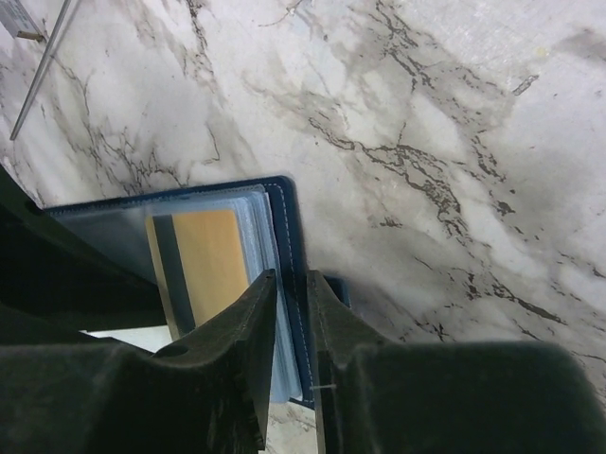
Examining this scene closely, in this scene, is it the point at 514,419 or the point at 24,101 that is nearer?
the point at 514,419

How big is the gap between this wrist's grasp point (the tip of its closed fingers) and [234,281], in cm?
2.7

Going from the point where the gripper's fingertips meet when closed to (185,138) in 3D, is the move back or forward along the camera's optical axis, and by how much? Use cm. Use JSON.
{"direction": "forward", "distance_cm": 2.7}

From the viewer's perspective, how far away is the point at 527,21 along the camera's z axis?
0.315 feet

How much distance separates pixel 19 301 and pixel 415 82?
0.632 feet

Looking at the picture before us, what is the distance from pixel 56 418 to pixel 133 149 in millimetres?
195

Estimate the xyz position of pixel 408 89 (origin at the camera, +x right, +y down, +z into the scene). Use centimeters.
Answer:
(3.2, -4.4, 11.6)

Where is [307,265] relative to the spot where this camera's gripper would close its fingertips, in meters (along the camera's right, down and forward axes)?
(0.006, -0.005, 0.004)

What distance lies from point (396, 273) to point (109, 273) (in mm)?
130

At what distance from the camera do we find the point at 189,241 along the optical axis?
0.165m

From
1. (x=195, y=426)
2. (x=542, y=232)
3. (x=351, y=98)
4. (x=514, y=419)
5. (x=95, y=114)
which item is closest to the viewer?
(x=514, y=419)

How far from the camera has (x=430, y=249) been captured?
4.89 inches

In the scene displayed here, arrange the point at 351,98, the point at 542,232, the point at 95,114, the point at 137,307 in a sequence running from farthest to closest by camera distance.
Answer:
the point at 95,114 > the point at 137,307 > the point at 351,98 > the point at 542,232

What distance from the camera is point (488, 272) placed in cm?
11.6

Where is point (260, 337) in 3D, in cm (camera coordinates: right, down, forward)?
(-1.2, 2.8, 9.5)

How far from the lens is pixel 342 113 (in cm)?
13.0

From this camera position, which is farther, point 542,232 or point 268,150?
point 268,150

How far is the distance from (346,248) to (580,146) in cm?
7.8

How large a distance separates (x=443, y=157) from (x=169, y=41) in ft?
0.437

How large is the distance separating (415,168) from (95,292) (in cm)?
15.5

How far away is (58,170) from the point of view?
0.825ft

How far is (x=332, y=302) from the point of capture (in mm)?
106

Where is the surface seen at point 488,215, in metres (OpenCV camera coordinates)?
(0.055, -0.004, 0.112)

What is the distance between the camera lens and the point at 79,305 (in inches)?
6.98

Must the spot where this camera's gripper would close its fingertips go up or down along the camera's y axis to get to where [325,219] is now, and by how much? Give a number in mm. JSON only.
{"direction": "up", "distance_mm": 23}

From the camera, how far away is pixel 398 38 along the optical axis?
11.5 cm

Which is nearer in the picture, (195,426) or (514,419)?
(514,419)
